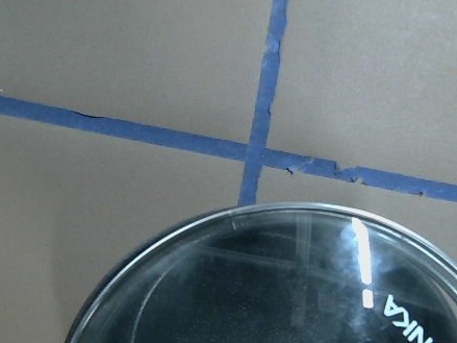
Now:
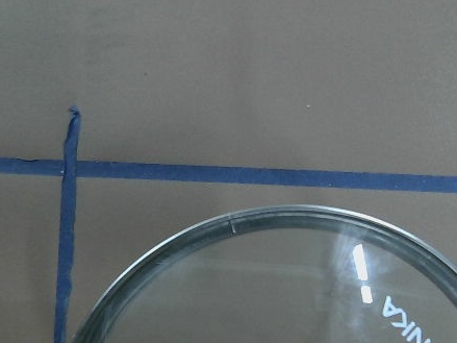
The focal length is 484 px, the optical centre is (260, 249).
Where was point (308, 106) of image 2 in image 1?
out of view
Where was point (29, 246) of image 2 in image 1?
out of view
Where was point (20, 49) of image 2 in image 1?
out of view
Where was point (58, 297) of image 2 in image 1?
out of view
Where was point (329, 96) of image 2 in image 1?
out of view
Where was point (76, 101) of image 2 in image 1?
out of view
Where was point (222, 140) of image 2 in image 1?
out of view
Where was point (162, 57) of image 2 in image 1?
out of view
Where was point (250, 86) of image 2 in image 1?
out of view
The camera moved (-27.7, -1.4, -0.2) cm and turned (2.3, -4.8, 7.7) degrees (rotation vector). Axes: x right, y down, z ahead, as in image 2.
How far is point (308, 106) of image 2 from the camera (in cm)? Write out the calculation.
Match in image 1: out of view, so can't triangulate
Depth ≈ 29.3 cm
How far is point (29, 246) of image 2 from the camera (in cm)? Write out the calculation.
Match in image 1: out of view, so can't triangulate
Depth ≈ 29.9 cm
